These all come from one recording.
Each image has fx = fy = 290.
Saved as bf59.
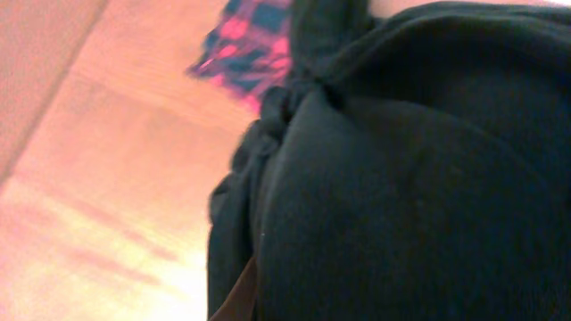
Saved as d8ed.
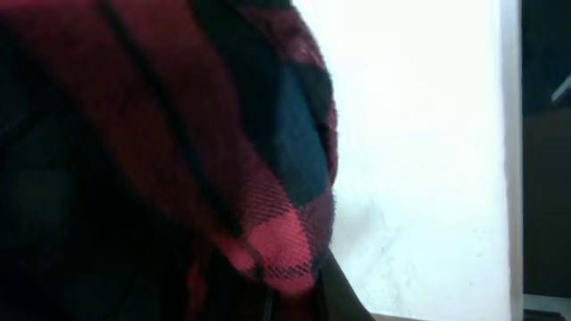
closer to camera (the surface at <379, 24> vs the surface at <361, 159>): the surface at <379, 24>
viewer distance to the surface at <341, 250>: 67 cm
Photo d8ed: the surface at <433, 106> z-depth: 39 cm
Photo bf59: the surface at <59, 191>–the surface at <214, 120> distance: 26 cm
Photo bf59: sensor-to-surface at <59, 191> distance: 44 cm
